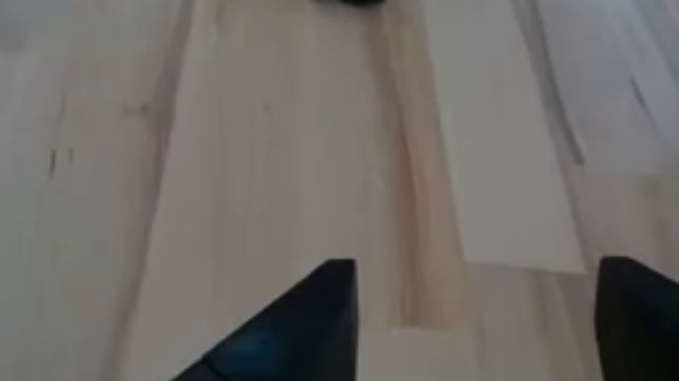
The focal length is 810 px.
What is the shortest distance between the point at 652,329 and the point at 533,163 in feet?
0.677

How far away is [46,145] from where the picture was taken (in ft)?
0.810

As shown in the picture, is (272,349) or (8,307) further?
(8,307)

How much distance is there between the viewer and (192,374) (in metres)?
0.073

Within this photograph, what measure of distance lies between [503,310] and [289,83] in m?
0.112

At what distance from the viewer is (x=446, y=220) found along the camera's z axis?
0.844 feet

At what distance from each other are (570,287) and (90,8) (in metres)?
0.195

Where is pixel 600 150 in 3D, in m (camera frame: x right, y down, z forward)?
(0.099, -0.015, 0.299)

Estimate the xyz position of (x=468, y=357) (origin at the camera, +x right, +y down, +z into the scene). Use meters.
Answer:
(0.036, 0.046, 0.223)

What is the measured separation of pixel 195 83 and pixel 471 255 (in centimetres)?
11.1

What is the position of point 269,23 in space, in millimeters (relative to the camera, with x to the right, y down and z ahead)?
(-26, -65, 312)

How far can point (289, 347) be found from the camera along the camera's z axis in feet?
0.257

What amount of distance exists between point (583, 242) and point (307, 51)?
12.3 cm

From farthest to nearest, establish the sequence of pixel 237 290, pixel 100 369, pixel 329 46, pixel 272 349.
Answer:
pixel 329 46 > pixel 237 290 > pixel 100 369 > pixel 272 349

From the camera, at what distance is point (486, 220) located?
261 mm

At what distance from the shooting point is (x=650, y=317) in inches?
3.33

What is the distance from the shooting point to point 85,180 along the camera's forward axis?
0.790ft

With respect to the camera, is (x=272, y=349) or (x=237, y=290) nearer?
(x=272, y=349)

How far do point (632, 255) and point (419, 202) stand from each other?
7.4 centimetres

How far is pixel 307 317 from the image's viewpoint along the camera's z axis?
8.5 cm

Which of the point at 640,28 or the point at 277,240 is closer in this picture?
the point at 277,240

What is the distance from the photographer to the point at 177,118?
0.266 meters

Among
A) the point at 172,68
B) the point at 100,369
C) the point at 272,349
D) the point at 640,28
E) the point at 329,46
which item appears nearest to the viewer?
the point at 272,349
